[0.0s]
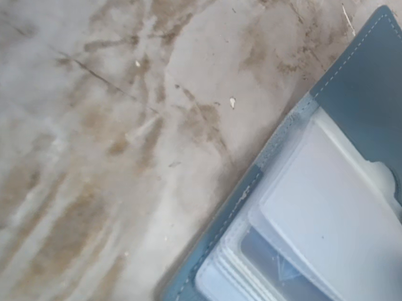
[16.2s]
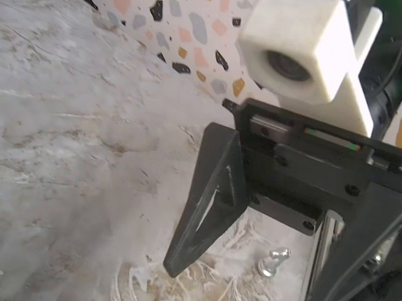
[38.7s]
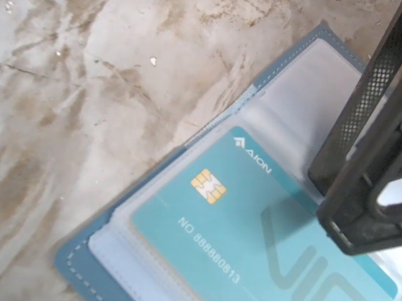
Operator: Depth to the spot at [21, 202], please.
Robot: About 11.5 cm.
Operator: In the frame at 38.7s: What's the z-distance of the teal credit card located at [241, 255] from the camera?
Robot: About 10.5 cm.
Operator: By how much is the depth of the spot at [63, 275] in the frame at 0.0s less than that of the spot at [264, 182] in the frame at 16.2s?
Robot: 12.0 cm.
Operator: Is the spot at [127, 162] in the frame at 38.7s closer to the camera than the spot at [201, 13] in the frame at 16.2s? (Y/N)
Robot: Y.
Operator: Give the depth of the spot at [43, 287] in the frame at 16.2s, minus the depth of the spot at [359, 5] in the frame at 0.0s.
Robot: 11.9 cm.
